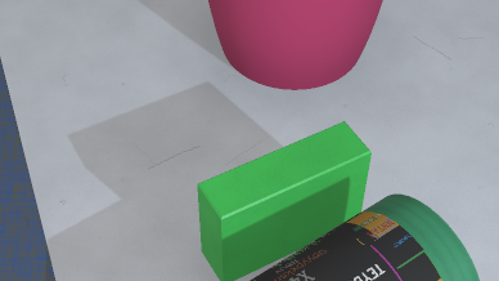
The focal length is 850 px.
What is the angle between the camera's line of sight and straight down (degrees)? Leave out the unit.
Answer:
42
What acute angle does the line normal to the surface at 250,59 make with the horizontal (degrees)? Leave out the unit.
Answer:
11
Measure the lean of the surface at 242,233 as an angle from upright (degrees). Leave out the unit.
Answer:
0
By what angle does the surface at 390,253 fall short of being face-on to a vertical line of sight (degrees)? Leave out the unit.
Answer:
3
